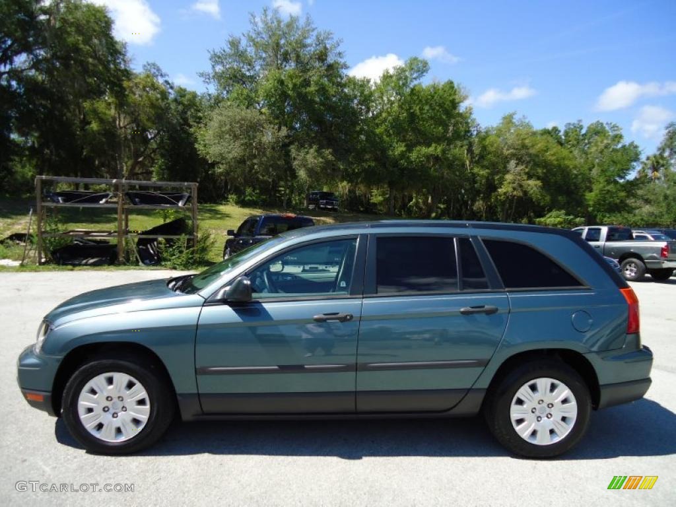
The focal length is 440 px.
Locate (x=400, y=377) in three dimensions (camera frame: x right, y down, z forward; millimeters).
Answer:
(469, 930, 3283)

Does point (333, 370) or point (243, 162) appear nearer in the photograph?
point (333, 370)

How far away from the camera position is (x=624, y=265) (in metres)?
15.0

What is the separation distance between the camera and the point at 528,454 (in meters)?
3.32

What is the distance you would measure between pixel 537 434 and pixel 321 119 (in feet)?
103

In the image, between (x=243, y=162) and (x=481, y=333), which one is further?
(x=243, y=162)

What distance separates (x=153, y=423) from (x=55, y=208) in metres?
14.5

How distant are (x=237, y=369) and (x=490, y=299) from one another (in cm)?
199

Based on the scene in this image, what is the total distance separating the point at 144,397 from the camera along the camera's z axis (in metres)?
3.26

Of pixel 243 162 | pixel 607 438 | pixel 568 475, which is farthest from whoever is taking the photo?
pixel 243 162

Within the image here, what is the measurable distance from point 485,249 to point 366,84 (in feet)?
115

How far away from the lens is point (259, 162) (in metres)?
30.2

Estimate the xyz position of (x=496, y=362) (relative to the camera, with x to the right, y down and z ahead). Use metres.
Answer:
(1.20, 0.82, 3.31)

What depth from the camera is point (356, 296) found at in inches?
131

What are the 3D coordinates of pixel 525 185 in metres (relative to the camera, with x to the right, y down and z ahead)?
(19.43, -7.03, 45.38)

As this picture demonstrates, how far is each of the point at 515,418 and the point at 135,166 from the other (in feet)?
147

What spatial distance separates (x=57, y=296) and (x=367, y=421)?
8100 mm

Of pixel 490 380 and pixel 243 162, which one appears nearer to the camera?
pixel 490 380

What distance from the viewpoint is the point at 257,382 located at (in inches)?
128

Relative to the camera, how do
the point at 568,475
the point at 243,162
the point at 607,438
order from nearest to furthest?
the point at 568,475 → the point at 607,438 → the point at 243,162

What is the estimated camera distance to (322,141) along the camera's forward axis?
32469 millimetres

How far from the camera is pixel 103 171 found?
42688 mm

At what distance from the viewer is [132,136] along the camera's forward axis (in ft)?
123
